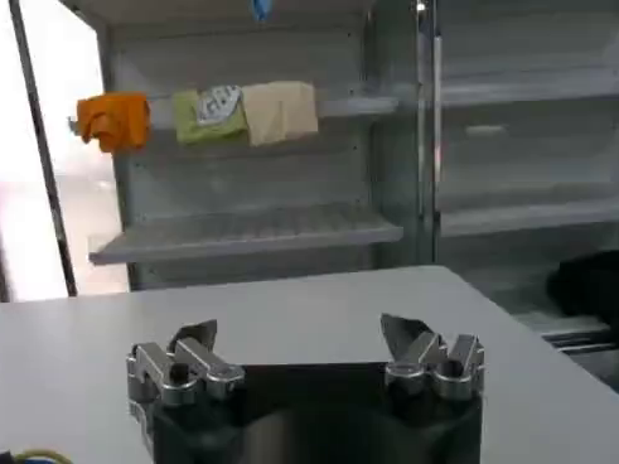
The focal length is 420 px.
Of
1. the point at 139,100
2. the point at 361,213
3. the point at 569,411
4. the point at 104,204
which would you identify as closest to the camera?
the point at 569,411

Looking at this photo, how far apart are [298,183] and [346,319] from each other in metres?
1.073

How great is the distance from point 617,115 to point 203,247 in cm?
158.8

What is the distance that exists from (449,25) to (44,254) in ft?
6.116

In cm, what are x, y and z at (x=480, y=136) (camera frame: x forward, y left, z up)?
(157.6, -63.3, 35.1)

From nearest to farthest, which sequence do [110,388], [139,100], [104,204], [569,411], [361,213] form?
[569,411]
[110,388]
[139,100]
[361,213]
[104,204]

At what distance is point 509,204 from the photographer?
1.465 metres

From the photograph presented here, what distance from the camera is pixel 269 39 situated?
1466 millimetres

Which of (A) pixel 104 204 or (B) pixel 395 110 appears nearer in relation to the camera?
(B) pixel 395 110

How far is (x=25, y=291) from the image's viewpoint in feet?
5.929

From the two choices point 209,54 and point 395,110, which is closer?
point 395,110

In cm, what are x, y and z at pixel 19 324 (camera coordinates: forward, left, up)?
(56.0, 40.6, -12.9)

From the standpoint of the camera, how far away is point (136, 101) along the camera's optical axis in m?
1.102

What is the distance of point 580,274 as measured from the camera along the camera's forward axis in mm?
1378

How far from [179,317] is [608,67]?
1.766 metres

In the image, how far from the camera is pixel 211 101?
1118 mm

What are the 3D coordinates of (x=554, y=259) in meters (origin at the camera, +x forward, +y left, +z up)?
(1.664, -0.957, -0.107)

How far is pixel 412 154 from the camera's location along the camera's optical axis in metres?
1.121

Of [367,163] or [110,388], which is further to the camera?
[367,163]

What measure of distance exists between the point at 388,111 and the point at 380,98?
0.141 feet

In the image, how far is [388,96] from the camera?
1177mm

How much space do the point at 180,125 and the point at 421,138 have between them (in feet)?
2.070

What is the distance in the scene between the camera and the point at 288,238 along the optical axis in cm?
119.5
